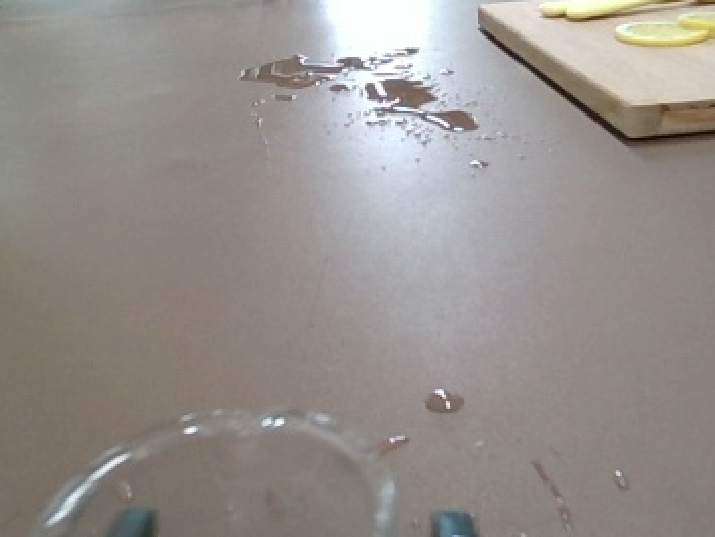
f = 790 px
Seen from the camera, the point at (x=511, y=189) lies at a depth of 14 in.
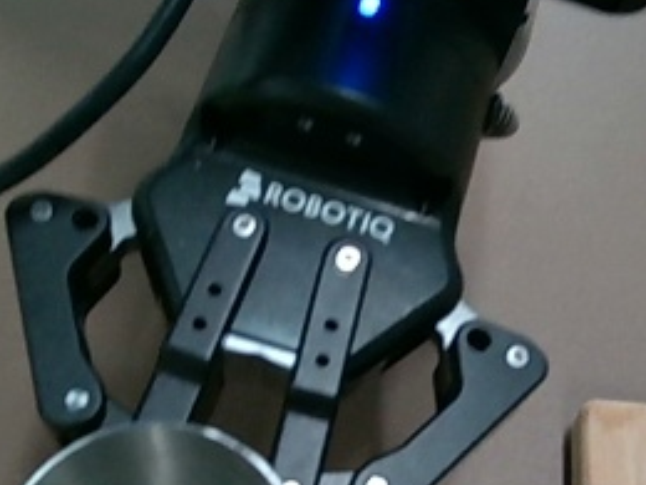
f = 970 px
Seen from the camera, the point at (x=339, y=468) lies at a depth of 12 in.
